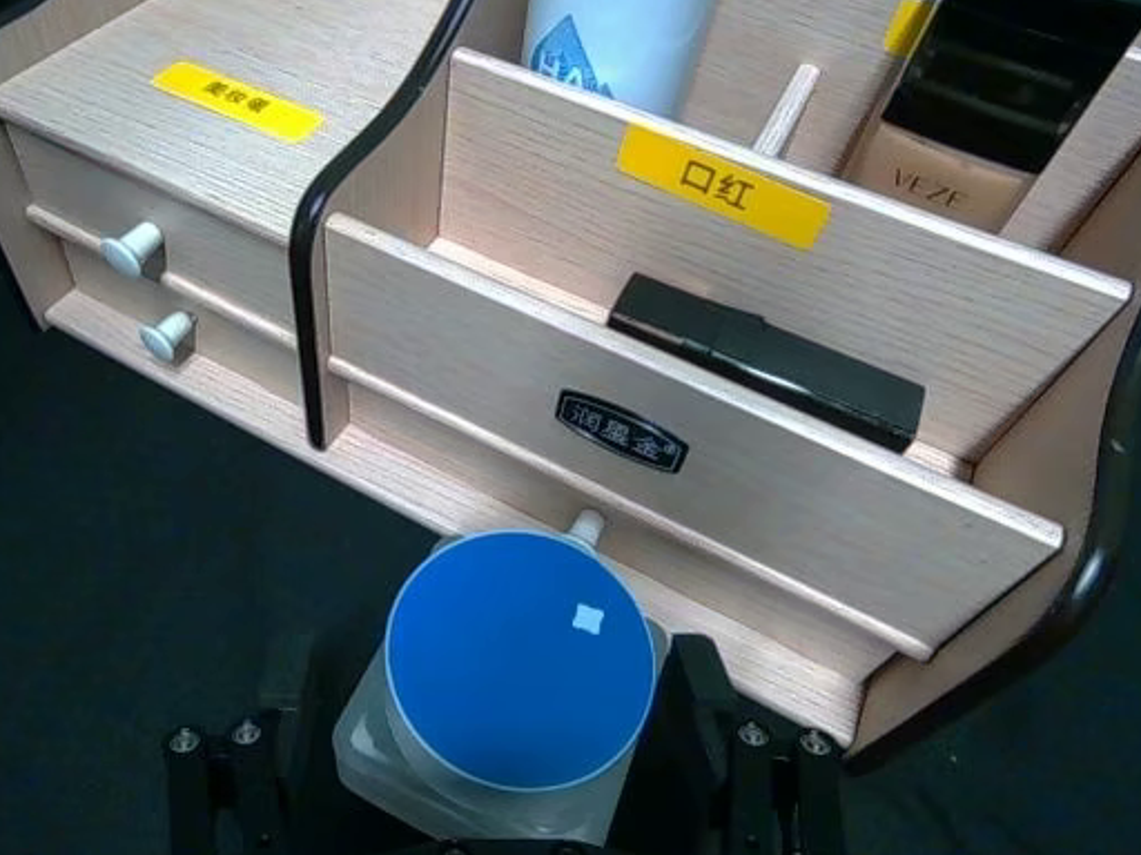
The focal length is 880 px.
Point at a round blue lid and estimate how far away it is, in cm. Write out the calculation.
Pixel: (518, 642)
Edges: (386, 661), (654, 661)
Size in pixels = 654 - 386 = 268 px
Real size ≈ 5.2 cm
Distance = focal length * real size / size in pixels = 880 * 5.2 / 268 = 17.1 cm
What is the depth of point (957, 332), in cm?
19.8
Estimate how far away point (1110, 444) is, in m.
0.16
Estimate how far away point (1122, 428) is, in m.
0.16
